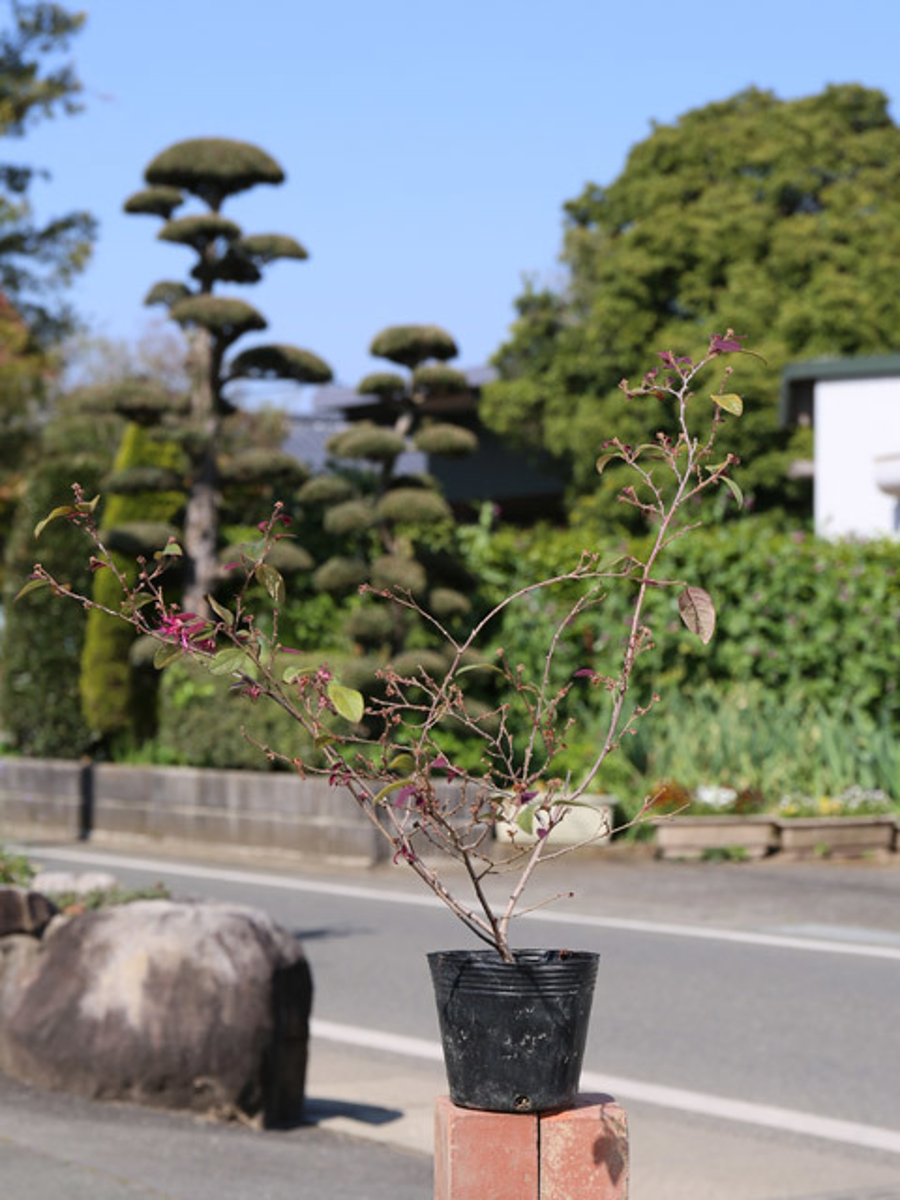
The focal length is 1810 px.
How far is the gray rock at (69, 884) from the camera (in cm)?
801.6
